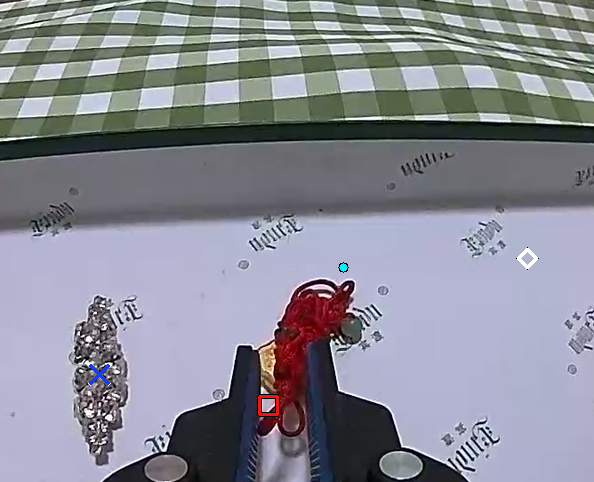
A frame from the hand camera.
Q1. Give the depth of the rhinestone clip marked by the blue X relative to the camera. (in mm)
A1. approx. 144 millimetres

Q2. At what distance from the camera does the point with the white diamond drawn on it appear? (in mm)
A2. approx. 179 millimetres

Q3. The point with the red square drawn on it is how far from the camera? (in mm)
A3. approx. 142 millimetres

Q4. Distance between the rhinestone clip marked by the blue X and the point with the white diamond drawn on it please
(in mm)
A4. approx. 143 millimetres

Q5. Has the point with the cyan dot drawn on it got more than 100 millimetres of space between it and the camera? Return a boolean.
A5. true

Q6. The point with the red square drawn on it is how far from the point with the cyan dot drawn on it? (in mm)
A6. approx. 52 millimetres

